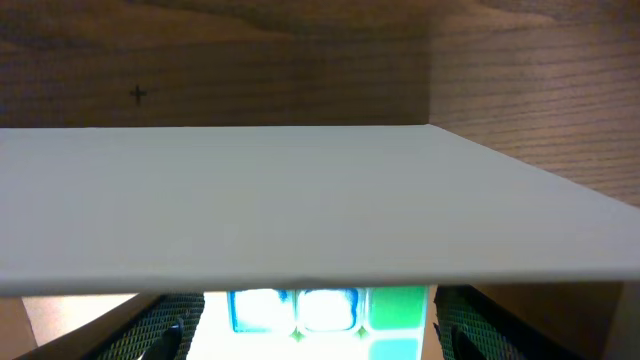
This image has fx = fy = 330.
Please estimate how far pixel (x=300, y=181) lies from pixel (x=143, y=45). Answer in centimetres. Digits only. 9.3
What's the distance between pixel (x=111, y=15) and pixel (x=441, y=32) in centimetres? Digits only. 12.3
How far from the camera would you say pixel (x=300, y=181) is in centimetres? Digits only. 7.1
